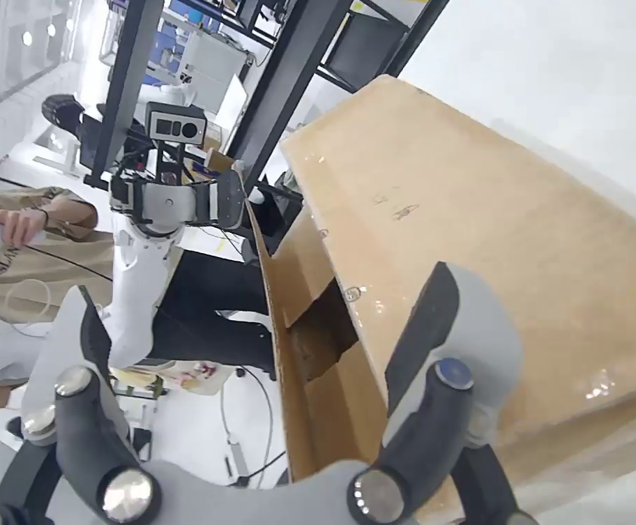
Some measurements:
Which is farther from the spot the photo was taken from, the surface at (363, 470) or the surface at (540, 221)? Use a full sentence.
Comparing the surface at (363, 470) with the surface at (540, 221), the object at greater depth is the surface at (540, 221).

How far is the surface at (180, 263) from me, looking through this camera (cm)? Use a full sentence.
From the viewpoint of this photo, the surface at (180, 263) is 73 centimetres away.

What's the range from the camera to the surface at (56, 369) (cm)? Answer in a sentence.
The camera's distance to the surface at (56, 369) comes out to 8 centimetres.

